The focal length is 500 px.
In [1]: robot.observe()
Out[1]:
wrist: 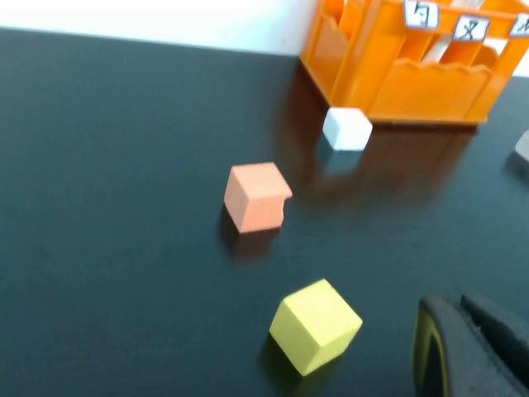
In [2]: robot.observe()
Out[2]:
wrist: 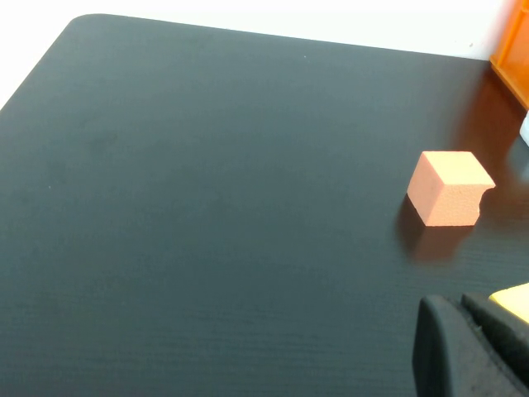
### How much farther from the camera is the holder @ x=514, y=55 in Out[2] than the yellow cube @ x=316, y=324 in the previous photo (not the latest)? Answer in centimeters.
23.8

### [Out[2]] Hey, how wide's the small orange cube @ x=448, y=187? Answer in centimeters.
5.5

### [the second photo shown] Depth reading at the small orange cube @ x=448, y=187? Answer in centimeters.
32.5

